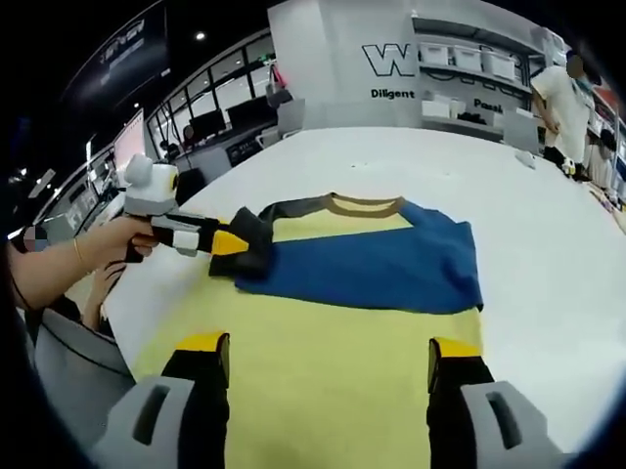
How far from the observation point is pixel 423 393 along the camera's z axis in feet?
0.40

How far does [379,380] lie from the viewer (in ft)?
0.46

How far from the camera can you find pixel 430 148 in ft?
1.82

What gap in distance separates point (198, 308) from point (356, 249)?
220mm

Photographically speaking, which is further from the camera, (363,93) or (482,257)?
(363,93)

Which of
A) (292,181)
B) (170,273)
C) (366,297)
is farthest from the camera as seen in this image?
(292,181)

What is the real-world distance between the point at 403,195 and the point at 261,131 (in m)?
2.32

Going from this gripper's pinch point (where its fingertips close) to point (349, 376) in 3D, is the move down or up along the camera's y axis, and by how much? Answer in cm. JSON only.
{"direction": "down", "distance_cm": 5.5}

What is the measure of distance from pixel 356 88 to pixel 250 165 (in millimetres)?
2187

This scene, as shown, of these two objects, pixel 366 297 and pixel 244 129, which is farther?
pixel 244 129

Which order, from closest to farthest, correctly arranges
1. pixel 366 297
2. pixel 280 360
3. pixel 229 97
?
pixel 280 360 < pixel 366 297 < pixel 229 97

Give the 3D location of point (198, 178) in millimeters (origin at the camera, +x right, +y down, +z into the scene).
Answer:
(-1552, -817, 2094)

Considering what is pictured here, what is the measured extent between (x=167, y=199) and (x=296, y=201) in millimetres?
227

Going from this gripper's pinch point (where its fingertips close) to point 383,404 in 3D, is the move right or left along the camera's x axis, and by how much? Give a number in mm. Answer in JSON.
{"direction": "right", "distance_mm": 35}

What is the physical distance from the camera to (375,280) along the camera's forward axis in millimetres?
217

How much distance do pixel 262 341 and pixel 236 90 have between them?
4263 mm

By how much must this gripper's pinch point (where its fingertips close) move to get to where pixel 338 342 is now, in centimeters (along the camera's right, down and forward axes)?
(0.2, 3.4, 4.5)

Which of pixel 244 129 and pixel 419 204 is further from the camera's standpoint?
pixel 244 129

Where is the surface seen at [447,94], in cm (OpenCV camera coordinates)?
(144.2, -177.3, 161.5)

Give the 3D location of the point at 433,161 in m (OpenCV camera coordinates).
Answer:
(0.289, -0.220, 0.461)

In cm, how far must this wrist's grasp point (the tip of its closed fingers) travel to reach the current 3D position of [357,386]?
6.3

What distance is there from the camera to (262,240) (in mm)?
260

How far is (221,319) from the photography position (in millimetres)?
207

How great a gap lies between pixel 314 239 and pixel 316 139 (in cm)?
68.5

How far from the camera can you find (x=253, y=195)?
0.45 m

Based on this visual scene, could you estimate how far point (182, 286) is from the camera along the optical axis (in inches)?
10.09

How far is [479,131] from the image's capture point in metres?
1.43
